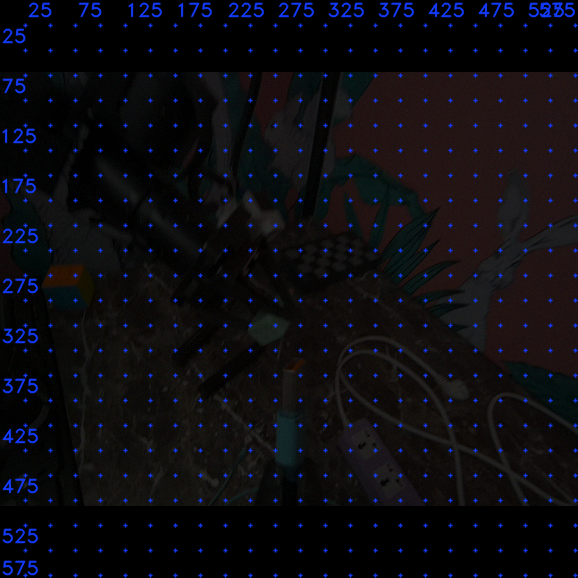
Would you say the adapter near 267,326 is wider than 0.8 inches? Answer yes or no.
yes
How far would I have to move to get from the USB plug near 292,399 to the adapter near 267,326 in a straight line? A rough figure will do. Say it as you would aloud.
seven inches
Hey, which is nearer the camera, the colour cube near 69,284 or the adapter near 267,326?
the adapter
